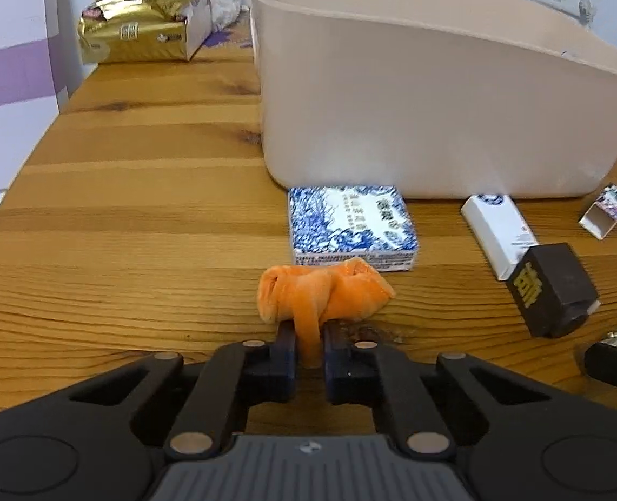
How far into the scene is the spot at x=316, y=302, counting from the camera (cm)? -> 13.9 centimetres
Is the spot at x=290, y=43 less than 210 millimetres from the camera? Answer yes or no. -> Yes
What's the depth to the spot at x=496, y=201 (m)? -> 0.240 metres
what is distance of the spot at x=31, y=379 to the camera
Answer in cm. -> 15.0 centimetres
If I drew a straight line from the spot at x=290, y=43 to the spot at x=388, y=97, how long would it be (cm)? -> 5.3 centimetres
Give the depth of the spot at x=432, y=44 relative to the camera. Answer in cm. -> 15.8 centimetres
